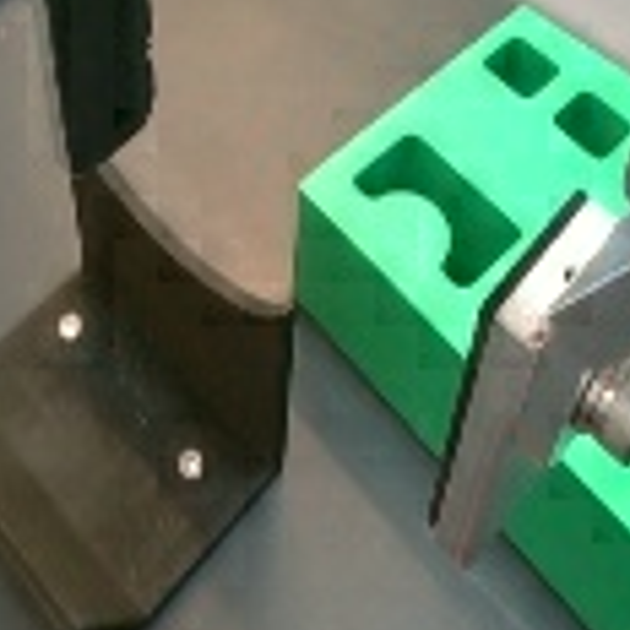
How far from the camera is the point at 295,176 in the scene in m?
0.43

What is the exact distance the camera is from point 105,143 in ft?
0.59

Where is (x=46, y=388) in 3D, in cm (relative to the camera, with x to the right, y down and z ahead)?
(-11.2, 2.3, 34.6)

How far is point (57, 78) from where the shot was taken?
168 millimetres

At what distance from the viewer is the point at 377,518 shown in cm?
33.7

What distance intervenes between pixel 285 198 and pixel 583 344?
0.32 meters

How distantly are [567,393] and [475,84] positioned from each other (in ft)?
0.97

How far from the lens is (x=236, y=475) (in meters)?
0.33

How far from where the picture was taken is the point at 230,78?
18.43 inches

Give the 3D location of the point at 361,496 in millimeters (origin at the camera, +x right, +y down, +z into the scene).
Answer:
(18, 55, 342)

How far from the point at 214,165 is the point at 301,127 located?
5.0 centimetres

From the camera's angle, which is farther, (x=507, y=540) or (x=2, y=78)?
(x=2, y=78)

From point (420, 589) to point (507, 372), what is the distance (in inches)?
8.60

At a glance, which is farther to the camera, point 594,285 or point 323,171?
point 323,171

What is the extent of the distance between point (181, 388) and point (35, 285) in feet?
0.28

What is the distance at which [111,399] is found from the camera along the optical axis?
0.35 metres

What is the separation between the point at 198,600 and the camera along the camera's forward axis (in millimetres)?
312

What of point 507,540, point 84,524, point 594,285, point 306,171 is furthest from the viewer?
point 306,171

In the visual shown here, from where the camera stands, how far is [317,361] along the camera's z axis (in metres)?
0.38

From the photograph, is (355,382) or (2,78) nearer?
(355,382)

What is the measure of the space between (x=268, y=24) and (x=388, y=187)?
148 millimetres

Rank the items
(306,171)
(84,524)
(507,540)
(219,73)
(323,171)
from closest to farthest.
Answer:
(84,524) < (507,540) < (323,171) < (306,171) < (219,73)

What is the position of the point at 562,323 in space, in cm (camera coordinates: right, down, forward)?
(3.1, 0.1, 11.1)
